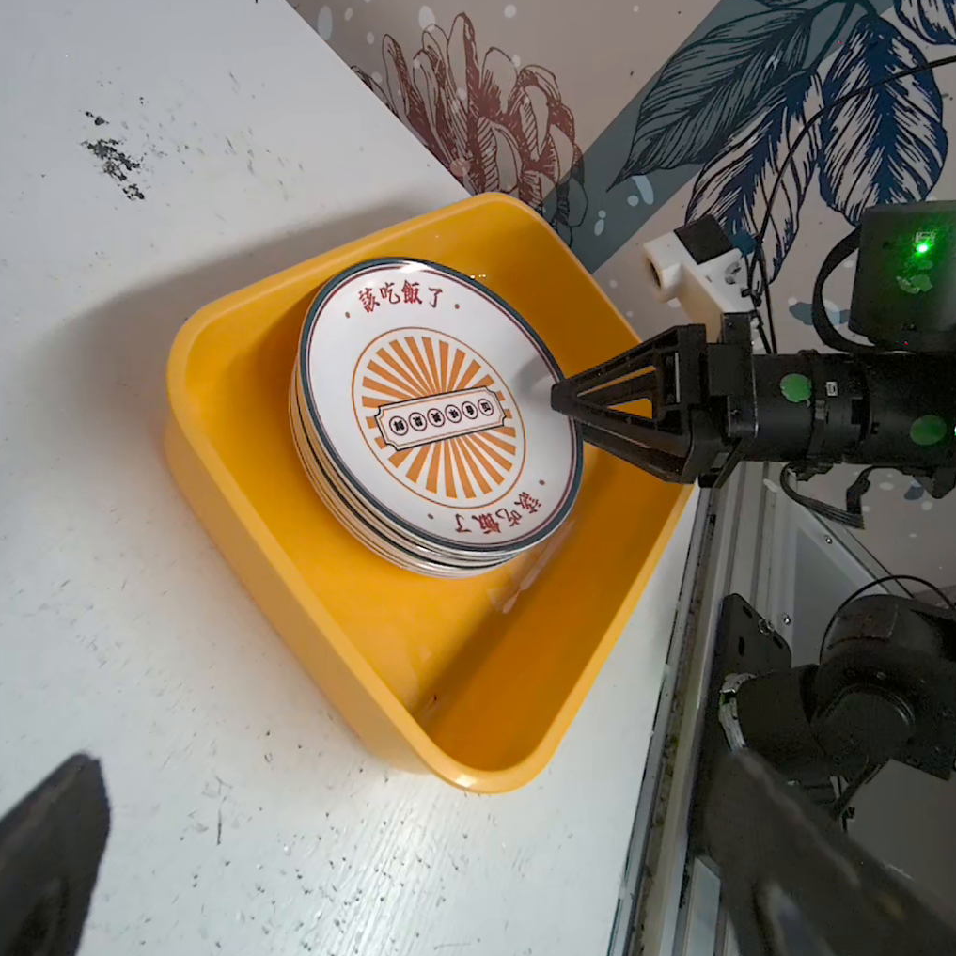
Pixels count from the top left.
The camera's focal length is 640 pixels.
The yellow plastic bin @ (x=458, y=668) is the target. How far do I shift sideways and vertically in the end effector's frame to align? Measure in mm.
32 millimeters to the right; 193 millimeters down
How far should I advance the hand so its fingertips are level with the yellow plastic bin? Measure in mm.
Approximately 200 millimeters
